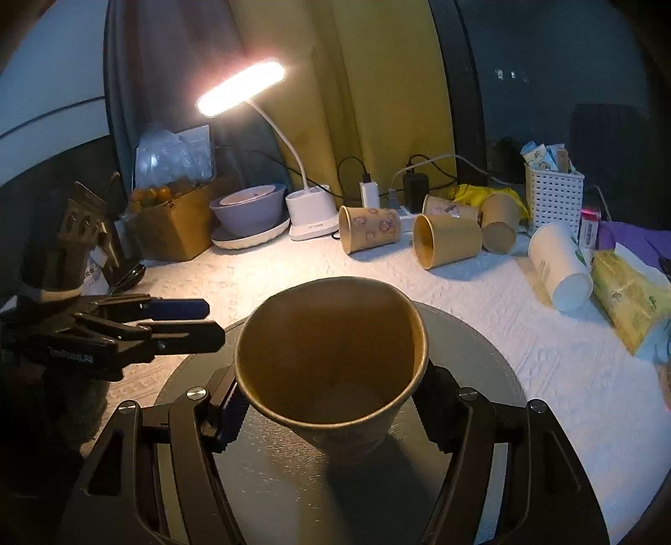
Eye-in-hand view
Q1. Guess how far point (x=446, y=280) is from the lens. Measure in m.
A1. approximately 0.294 m

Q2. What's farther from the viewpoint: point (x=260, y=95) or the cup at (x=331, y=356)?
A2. point (x=260, y=95)

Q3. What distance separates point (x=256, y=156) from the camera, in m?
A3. approximately 0.533 m

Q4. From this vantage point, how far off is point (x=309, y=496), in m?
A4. approximately 0.114 m

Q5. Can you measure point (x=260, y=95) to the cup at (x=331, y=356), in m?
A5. approximately 0.500 m

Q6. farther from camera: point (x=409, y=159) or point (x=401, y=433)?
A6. point (x=409, y=159)

